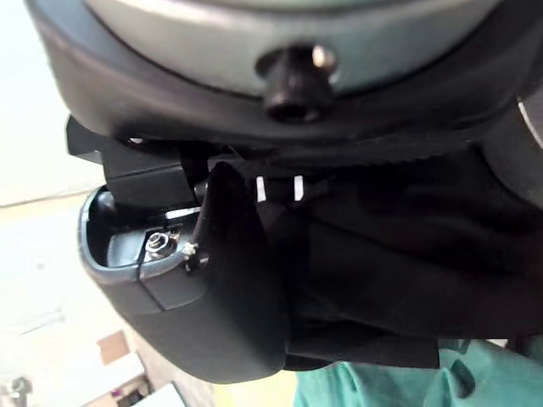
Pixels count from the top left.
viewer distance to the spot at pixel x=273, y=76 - 4cm.
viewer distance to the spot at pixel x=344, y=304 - 10cm.
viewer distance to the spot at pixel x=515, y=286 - 10cm.
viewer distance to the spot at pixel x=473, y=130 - 6cm.
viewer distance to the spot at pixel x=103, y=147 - 7cm.
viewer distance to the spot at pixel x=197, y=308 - 6cm.
